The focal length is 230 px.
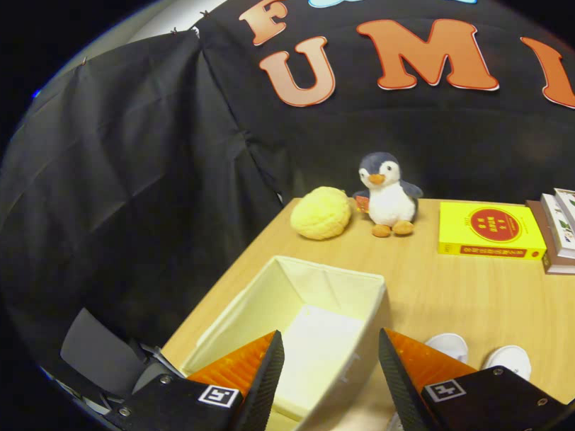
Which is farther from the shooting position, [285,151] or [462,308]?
[285,151]

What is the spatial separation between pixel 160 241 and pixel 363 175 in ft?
2.841

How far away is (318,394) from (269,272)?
0.841 ft

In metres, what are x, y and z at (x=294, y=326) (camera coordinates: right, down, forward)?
(0.007, 0.247, 0.405)

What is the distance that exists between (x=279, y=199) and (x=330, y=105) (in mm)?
616

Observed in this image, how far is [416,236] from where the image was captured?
0.497 meters

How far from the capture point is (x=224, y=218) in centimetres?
108.4

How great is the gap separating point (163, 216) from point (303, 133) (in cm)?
70.5

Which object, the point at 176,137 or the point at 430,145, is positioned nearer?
the point at 430,145

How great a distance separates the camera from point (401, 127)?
0.616m

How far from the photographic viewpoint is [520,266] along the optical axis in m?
0.281

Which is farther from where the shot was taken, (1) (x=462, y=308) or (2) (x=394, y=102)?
(2) (x=394, y=102)

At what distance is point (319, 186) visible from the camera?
1.035 meters

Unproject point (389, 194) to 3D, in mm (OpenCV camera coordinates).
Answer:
(240, -62, 512)

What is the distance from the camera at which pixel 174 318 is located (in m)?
0.954

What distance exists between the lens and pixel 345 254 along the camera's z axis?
0.546 meters

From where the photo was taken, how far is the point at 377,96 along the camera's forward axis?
1.955 ft

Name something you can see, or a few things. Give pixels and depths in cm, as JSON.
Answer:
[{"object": "wooden tabletop", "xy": [489, 301], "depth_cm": 26.8}, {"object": "yellow fuzzy ball", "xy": [320, 213], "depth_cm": 58.5}, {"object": "flat yellow book", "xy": [489, 231], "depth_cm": 36.2}, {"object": "plush penguin", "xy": [388, 194], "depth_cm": 51.4}, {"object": "storage box", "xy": [290, 308], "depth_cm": 40.3}]
